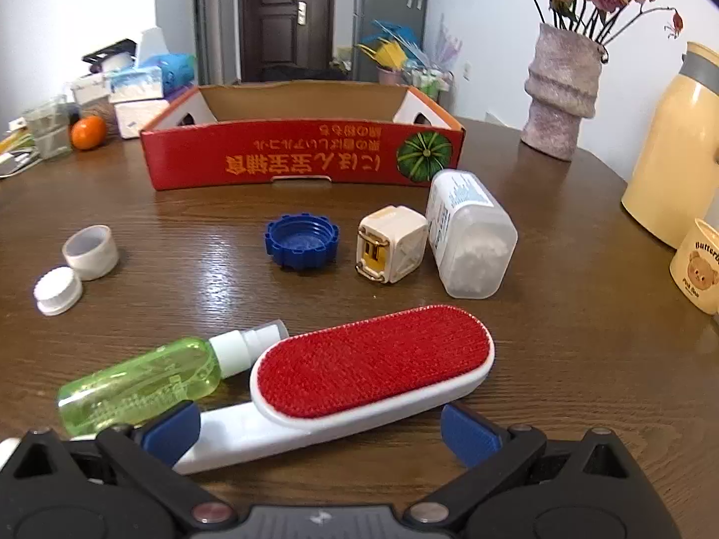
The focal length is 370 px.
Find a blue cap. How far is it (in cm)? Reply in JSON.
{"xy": [302, 241], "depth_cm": 26.8}
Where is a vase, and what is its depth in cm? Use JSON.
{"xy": [565, 68], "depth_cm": 39.8}
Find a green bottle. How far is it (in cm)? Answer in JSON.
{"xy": [142, 387], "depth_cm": 16.3}
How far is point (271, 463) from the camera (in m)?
0.168
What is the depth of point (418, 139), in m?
0.328
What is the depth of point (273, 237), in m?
0.268
